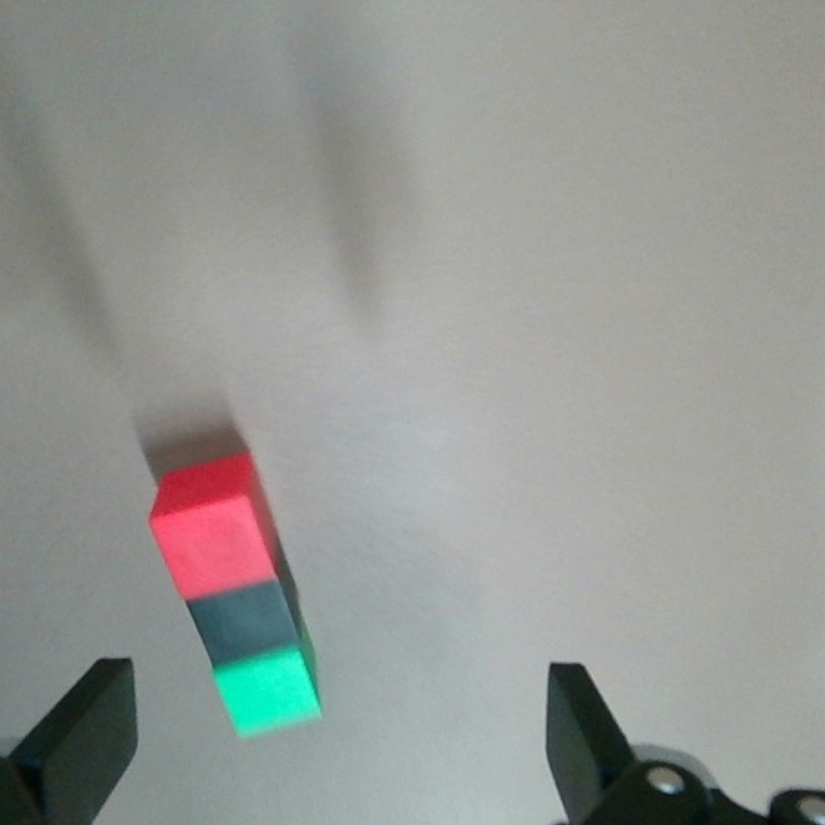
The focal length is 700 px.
Ignoring left-right and up-down, how far ahead of the fingers along the gripper's pointing direction is the green cube at 266,688?

Roughly 8.2 centimeters

What's the horizontal offset of the green cube at 266,688 from the tool tip in this view?

Left 3.3 centimeters

